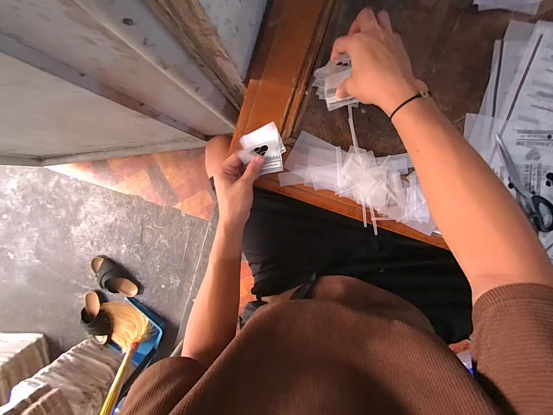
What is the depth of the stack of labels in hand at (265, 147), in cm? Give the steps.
Opposite edges: (262, 126), (281, 171)
Actual span parallel to the image plane ≈ 8.3 cm
Span in pixels = √((281 - 262)² + (171 - 126)²) = 49 px
Focal length ≈ 240 px
Distance = focal length × actual span / span in pixels = 240 × 8.3 / 49 = 40.7 cm
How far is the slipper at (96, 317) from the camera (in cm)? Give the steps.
Opposite edges: (86, 292), (103, 344)
Actual span parallel to the image plane ≈ 28.1 cm
Span in pixels = √((103 - 86)² + (344 - 292)²) = 55 px
Distance = focal length × actual span / span in pixels = 240 × 28.1 / 55 = 122.6 cm
